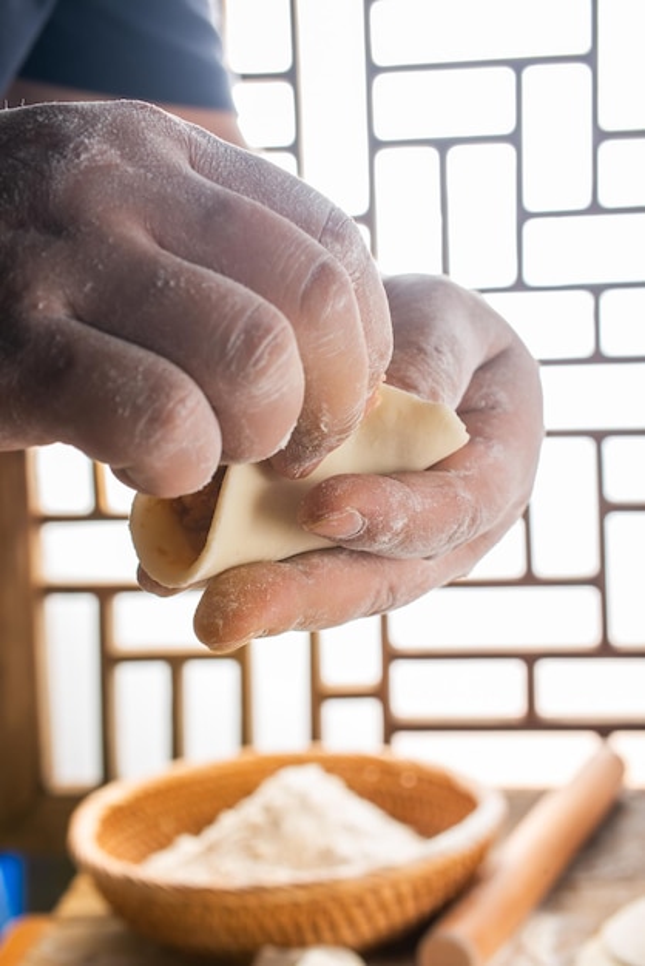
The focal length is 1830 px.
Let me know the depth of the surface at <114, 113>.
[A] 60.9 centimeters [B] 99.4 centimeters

A

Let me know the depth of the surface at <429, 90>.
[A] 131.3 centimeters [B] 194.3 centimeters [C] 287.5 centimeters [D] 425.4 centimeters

A

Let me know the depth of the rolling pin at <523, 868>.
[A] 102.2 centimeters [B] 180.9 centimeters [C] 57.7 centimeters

A

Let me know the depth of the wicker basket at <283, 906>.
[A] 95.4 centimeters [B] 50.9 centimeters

A

